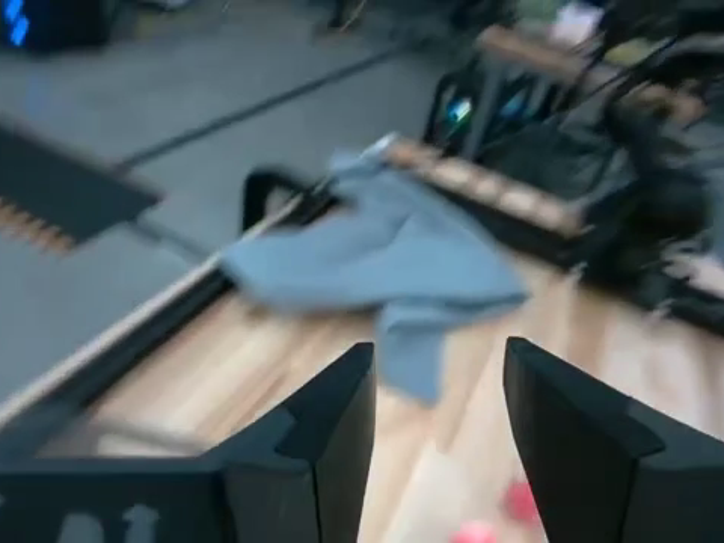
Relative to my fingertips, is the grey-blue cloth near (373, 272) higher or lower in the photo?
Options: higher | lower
higher
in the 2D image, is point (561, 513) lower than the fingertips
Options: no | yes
yes
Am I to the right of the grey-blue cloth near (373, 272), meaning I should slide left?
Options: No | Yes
Yes
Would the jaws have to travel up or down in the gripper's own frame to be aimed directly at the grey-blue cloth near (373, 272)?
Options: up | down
down
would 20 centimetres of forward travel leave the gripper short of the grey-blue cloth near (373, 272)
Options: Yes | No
Yes
